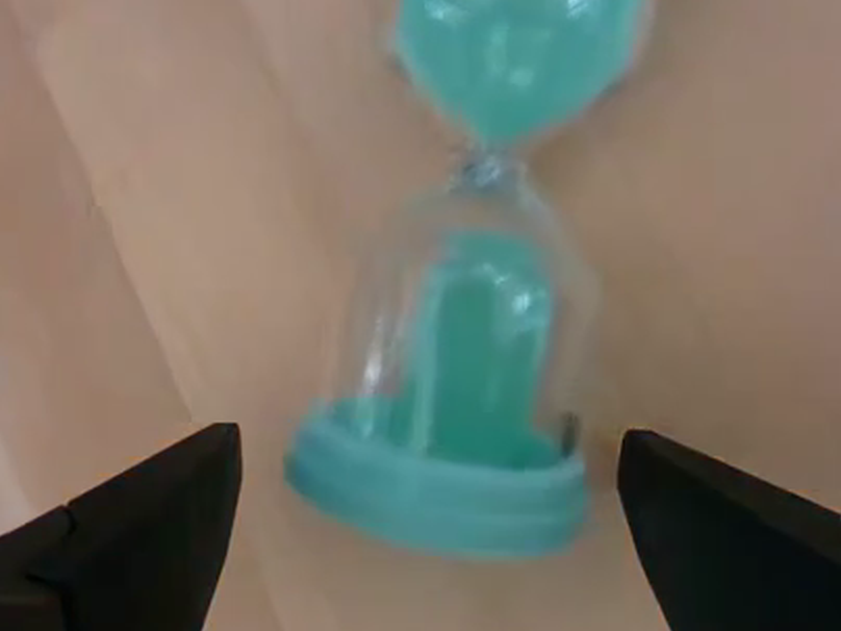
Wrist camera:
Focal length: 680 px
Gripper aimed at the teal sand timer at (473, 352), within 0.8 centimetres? no
